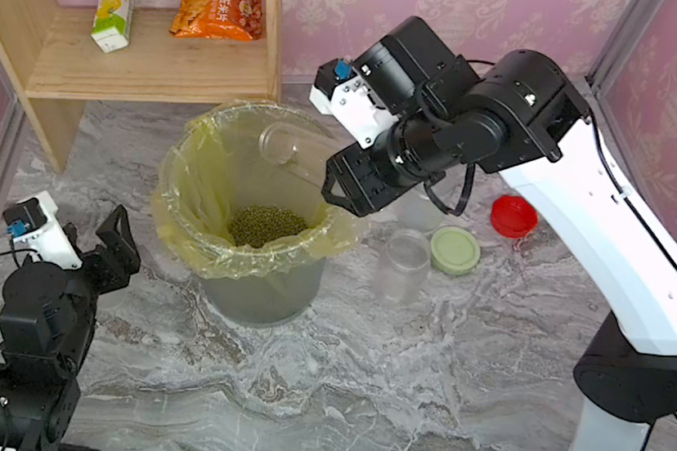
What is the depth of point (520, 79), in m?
0.432
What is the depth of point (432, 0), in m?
1.115
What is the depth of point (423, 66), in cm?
47.6
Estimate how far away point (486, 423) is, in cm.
82.6
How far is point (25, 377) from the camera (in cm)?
58.6
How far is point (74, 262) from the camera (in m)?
0.657
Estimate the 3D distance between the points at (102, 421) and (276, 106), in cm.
49.1
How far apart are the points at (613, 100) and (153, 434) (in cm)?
106.0
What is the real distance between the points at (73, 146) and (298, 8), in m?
0.492
